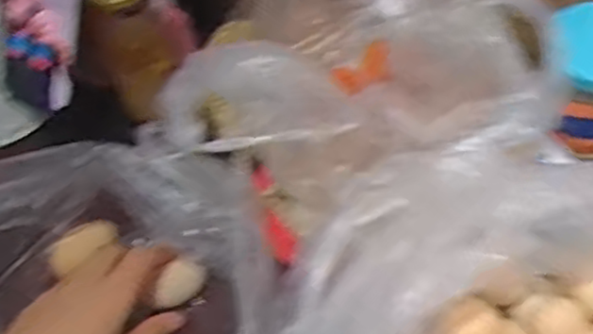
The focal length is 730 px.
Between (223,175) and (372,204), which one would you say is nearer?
(372,204)

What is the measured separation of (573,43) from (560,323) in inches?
7.91

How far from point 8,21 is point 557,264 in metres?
0.462

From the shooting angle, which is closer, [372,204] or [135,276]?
[372,204]

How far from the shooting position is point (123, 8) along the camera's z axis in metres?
0.623

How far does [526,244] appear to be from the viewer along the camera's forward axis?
418 millimetres

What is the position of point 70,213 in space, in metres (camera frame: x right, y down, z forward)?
(-0.163, 0.035, 0.554)

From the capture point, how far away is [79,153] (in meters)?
0.524

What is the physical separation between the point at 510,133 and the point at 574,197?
83 mm

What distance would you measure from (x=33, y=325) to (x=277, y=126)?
0.615 feet

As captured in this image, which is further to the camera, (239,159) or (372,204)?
(239,159)

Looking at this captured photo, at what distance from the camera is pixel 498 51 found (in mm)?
457

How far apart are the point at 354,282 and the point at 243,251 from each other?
0.435 ft

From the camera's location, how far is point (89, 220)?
1.900ft

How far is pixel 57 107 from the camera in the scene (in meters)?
0.624

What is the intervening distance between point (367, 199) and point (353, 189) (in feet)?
0.040

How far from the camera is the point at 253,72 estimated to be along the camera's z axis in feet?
1.375

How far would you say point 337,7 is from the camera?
0.564 metres

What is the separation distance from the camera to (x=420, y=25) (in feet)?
1.670

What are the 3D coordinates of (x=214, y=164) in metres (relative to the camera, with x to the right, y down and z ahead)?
(-0.055, -0.001, 0.513)

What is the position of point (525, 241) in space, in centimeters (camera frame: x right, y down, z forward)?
(13.4, 4.3, 41.5)
